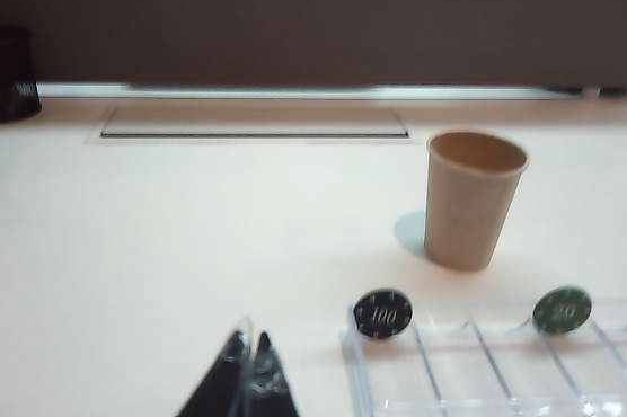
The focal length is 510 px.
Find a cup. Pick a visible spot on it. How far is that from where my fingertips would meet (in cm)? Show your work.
Where the fingertips would meet: pixel (248, 353), depth ≈ 9.5 cm
Cup: pixel (467, 214), depth ≈ 37.3 cm
Ahead = object depth − fingertip depth = 37.3 − 9.5 = 27.8 cm
Right of the fingertips ≈ 13.2 cm
Down from the fingertips ≈ 1.1 cm
Total distance = √(ahead² + right² + down²) = √(27.8² + 13.2² + 1.1²) = 30.8 cm
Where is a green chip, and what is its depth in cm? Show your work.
Position in the image: (563, 309)
Opposite edges: (535, 324), (589, 297)
Apparent size = √((589 − 535)² + (324 − 297)²) = 60 px
Physical size ≈ 3.8 cm
Distance from the camera = focal length × physical size ÷ apparent size = 510 × 3.8 ÷ 60 = 32.3 cm
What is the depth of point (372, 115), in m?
0.690
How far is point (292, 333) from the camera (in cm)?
33.8
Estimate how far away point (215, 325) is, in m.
0.342
